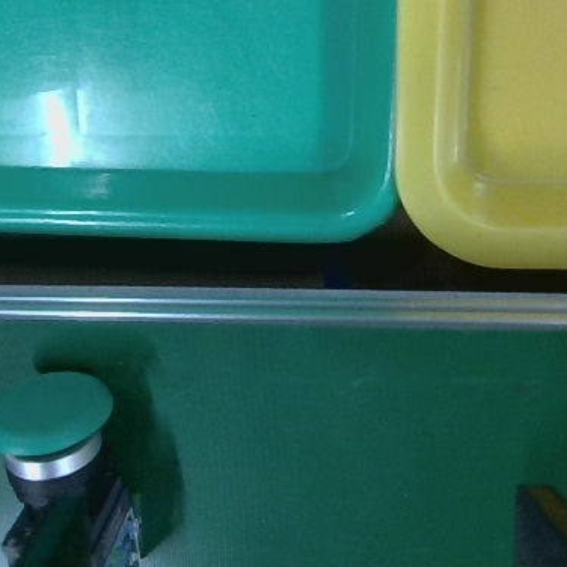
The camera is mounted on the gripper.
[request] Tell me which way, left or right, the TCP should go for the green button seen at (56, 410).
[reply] I'd say left.
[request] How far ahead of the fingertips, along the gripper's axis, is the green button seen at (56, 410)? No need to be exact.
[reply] About 6 cm, forward only.
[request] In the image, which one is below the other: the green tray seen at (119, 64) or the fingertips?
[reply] In the image, the fingertips are below the green tray seen at (119, 64).
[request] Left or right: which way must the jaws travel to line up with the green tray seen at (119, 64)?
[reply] left
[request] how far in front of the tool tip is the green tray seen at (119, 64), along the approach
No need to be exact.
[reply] Approximately 12 cm.
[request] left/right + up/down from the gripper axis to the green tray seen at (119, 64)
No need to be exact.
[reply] It's 6 cm left and 12 cm up.
